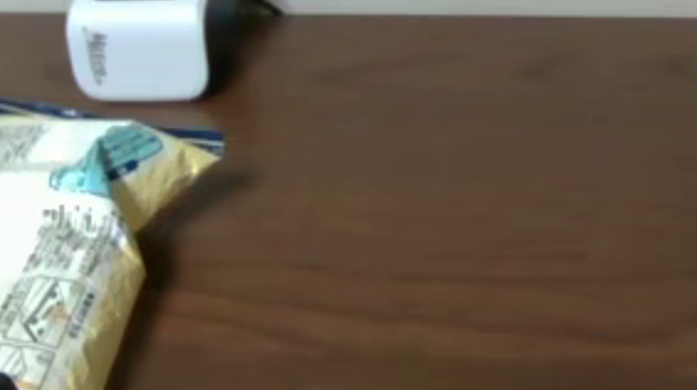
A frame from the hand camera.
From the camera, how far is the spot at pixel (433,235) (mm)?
385 millimetres
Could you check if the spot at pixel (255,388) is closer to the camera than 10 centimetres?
no
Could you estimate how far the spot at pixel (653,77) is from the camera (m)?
0.495 metres
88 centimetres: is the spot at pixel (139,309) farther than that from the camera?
no
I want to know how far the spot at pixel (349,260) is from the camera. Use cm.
37.5 centimetres
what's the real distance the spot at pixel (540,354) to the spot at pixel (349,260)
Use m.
0.100 metres
